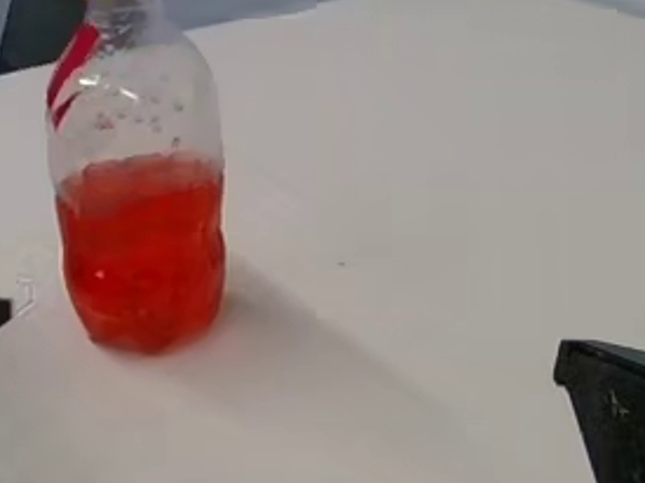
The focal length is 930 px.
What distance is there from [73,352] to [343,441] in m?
0.120

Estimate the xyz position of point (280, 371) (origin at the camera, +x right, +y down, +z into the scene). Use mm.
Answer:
(-17, 53, 372)

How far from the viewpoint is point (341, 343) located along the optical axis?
392 millimetres

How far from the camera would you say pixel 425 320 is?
40.8 centimetres

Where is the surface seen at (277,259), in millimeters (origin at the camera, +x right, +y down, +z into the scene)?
(-22, 9, 447)

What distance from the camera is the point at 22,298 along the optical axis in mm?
408

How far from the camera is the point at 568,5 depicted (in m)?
0.840

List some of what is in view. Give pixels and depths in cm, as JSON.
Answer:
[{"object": "bottle", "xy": [137, 162], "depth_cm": 34.2}]

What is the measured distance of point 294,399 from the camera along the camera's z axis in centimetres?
35.8

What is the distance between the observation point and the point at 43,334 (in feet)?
1.263

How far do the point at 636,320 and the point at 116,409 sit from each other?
0.724ft

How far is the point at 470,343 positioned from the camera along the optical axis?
1.295 feet

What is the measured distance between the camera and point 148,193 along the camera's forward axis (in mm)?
348
